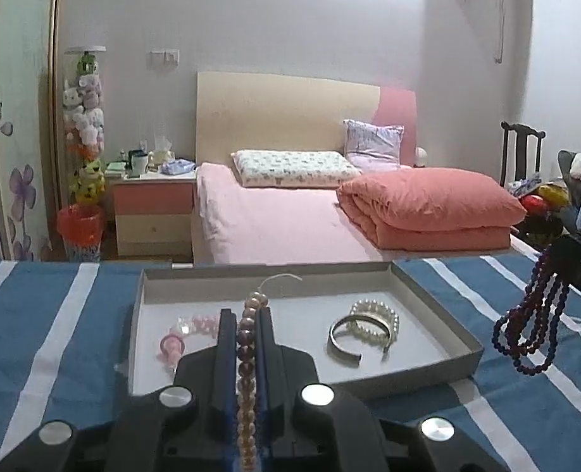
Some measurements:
Query: the spot at pixel column 351, row 310 further from lens than the spot at pixel column 52, row 6
(yes/no)
Result: no
Query: Camera-to-spot at pixel column 89, row 88 range? Reply in plain English.
Result: The scene depth at the spot at pixel column 89, row 88 is 1.8 meters.
Query: From where this photo was taken, how far away is the spot at pixel column 359, row 100? Reply in plain English.
Result: The spot at pixel column 359, row 100 is at a depth of 2.4 meters.
Query: distance from camera to the spot at pixel column 54, row 249? Reply in plain English.
Result: The spot at pixel column 54, row 249 is at a depth of 2.0 meters.
Query: Give the depth of the spot at pixel column 161, row 25 relative to the camera. Reply in plain English.
Result: The z-distance from the camera to the spot at pixel column 161, row 25 is 2.0 meters.
